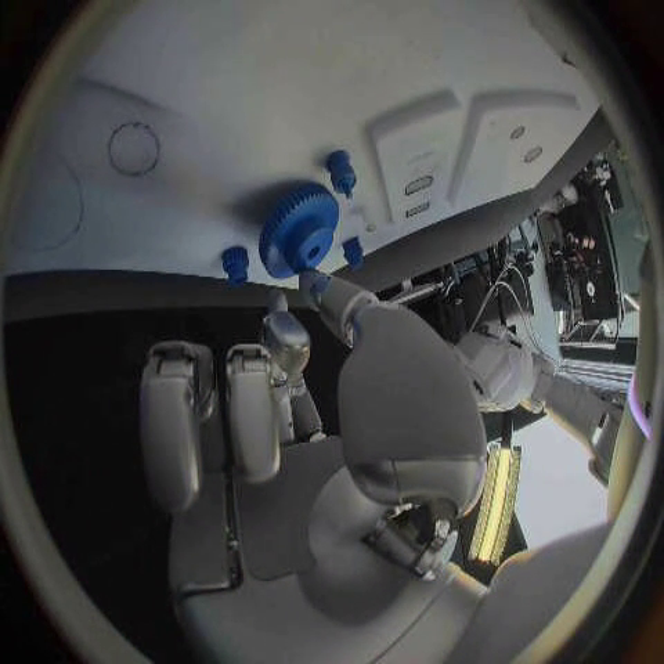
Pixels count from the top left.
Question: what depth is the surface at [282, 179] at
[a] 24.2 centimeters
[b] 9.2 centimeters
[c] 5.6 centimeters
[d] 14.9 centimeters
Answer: b

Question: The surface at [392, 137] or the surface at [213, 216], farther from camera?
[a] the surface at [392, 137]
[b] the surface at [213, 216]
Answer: b

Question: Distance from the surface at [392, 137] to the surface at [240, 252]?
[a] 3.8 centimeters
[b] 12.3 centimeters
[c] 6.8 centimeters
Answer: b

